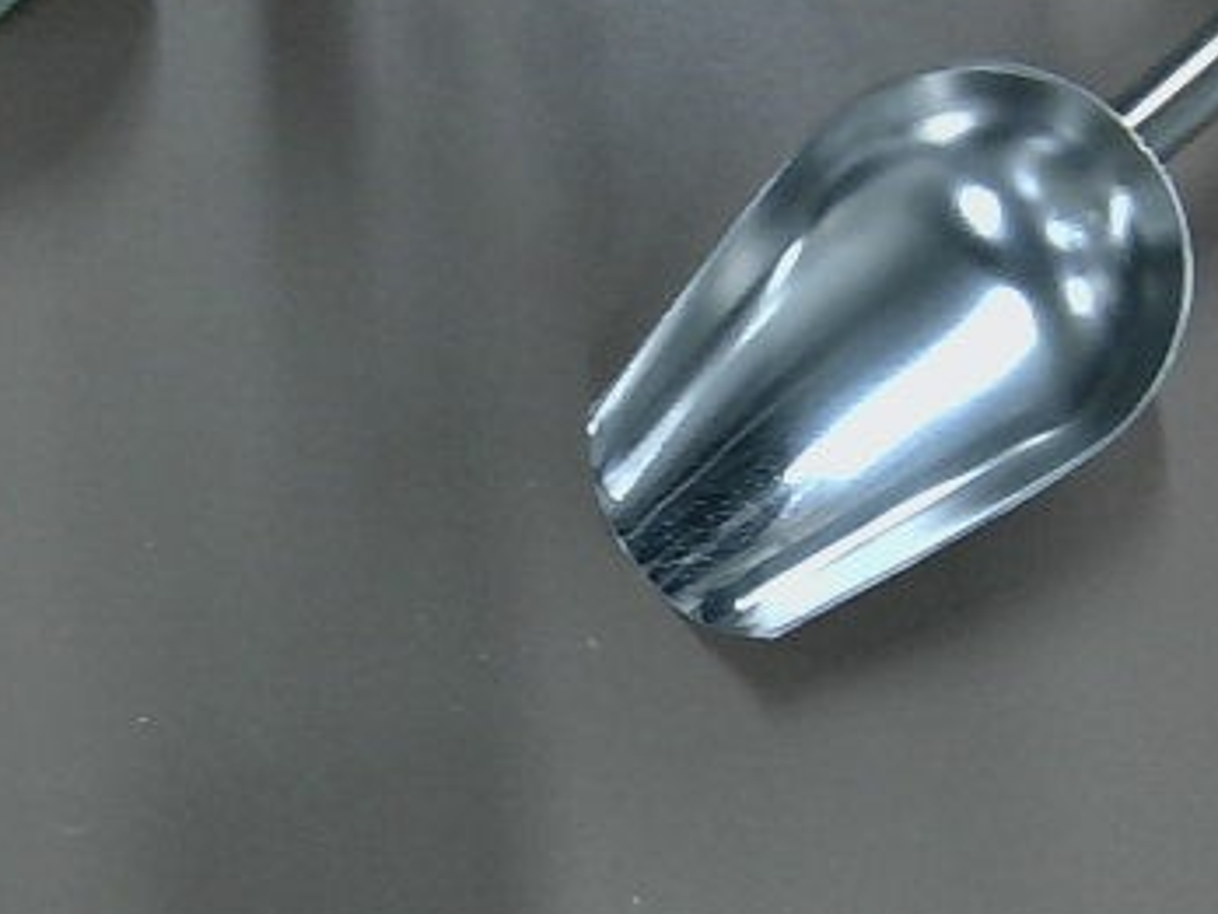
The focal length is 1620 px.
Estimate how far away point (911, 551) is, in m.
0.365
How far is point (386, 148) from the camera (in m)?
0.418
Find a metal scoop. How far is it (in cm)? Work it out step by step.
Position in the image: (946, 306)
Edges: (922, 73), (1180, 331)
Apparent span = sqrt((1180 - 922)^2 + (331 - 73)^2) = 365 px
Real span ≈ 8.1 cm
Depth = focal length * real span / apparent span = 1620 * 8.1 / 365 = 36.0 cm
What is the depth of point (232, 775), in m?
0.402
